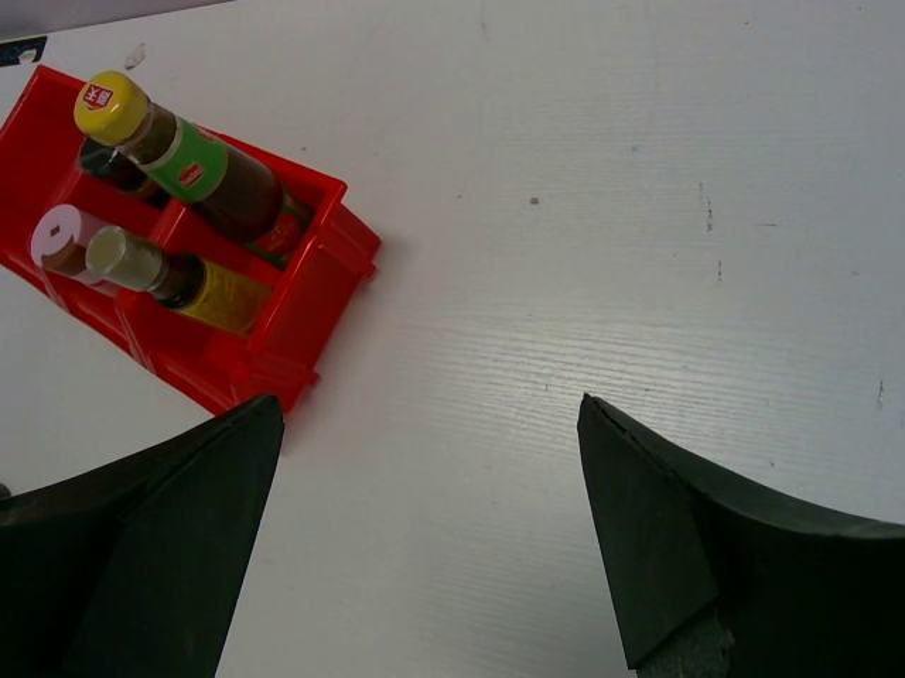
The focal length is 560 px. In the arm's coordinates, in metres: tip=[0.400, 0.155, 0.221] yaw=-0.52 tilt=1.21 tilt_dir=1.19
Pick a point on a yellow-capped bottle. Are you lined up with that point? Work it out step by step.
Yellow-capped bottle: at (205, 173)
Going straight down, the gripper lands at: (557, 468)
Offset right in the image ≈ -0.158 m
Offset up in the image ≈ 0.147 m
Image right, in the arm's axes = (cos(yaw), sin(yaw)) = (cos(-0.52), sin(-0.52)) = (0.868, -0.497)
Image up, in the arm's axes = (-sin(yaw), cos(yaw)) = (0.497, 0.868)
Move = offset right × image right + offset up × image up = -0.158 × (0.868, -0.497) + 0.147 × (0.497, 0.868) = (-0.064, 0.206) m
Target = tip + move = (0.400, 0.155) + (-0.064, 0.206) = (0.336, 0.361) m
Distance to move = √((-0.064)² + 0.206²) = 0.216 m
Lined up (within 0.02 m)? 0.216 ≥ 0.02, so no
